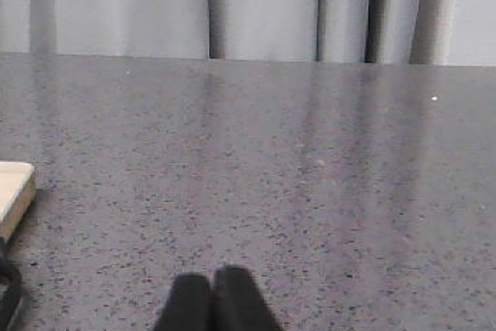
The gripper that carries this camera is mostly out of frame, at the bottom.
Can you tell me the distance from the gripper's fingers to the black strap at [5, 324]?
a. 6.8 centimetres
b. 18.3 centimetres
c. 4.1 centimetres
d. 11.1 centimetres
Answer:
b
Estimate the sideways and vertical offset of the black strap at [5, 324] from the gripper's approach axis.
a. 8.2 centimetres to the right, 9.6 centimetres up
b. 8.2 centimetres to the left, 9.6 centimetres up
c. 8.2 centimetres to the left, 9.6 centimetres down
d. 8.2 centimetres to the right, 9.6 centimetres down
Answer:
c
